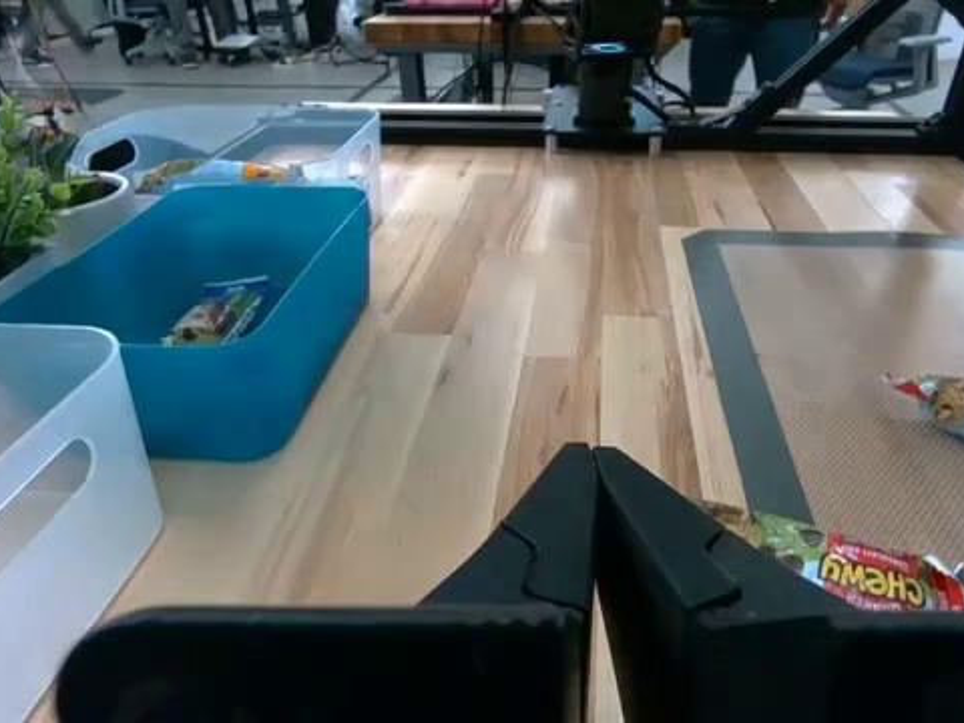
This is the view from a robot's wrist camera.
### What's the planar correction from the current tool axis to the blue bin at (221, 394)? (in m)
left: 0.148 meters and down: 0.050 meters

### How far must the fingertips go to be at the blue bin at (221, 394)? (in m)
0.224 meters

